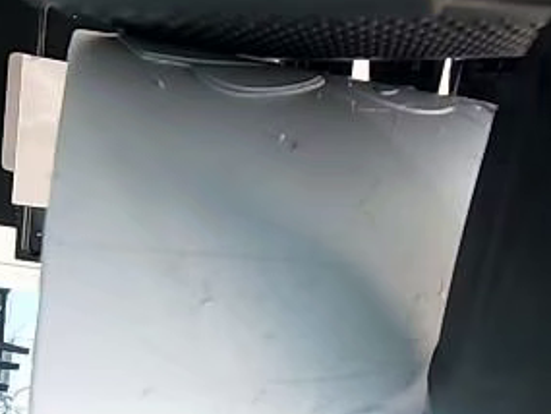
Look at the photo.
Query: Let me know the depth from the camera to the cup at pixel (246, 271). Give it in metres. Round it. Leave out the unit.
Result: 0.08
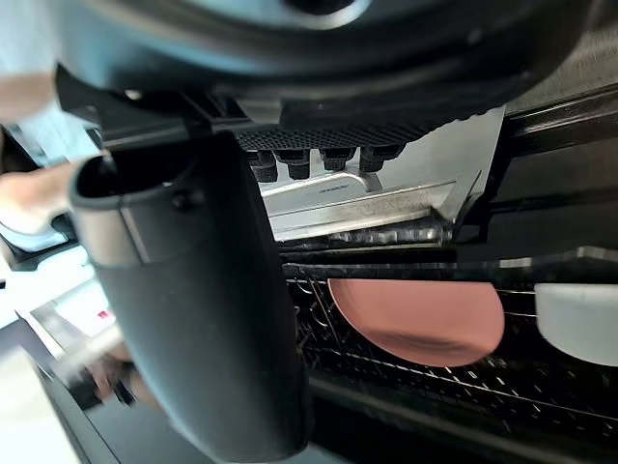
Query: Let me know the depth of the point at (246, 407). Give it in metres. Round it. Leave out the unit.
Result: 0.07
